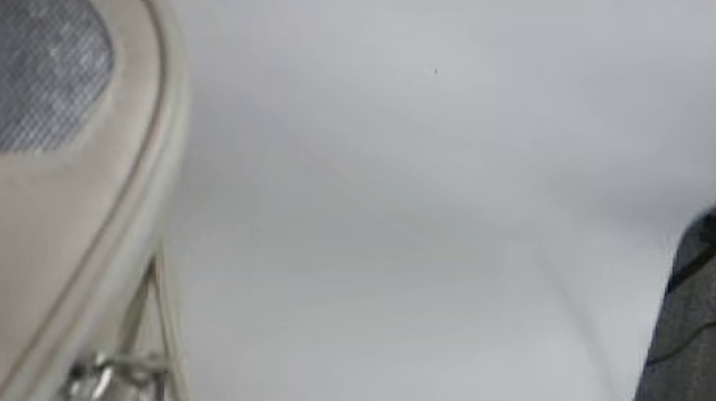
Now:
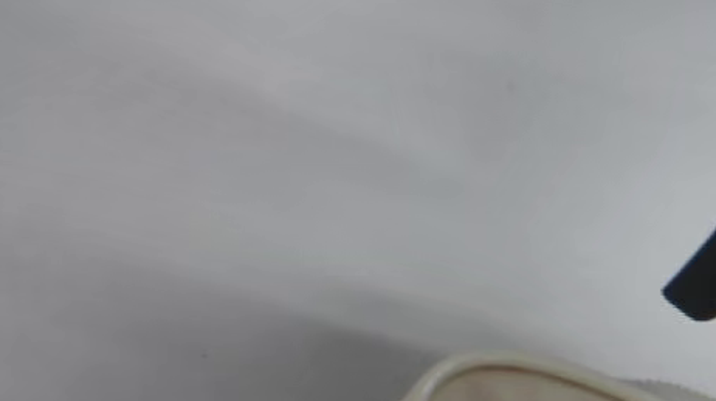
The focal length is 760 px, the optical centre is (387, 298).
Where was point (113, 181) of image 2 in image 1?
out of view
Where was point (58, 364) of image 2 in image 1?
out of view
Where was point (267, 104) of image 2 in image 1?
out of view
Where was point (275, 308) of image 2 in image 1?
out of view
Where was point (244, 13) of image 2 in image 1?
out of view
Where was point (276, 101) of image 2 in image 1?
out of view
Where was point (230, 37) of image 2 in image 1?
out of view
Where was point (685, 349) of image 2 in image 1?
[245, 86]
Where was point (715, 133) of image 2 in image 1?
out of view
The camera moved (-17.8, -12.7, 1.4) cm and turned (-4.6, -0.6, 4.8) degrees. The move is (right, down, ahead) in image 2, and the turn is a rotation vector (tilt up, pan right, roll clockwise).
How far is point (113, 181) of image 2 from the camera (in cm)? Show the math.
In image 1: out of view, so can't triangulate
Depth: about 28.2 cm
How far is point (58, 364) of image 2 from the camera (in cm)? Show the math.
In image 1: out of view, so can't triangulate
Depth: about 25.7 cm
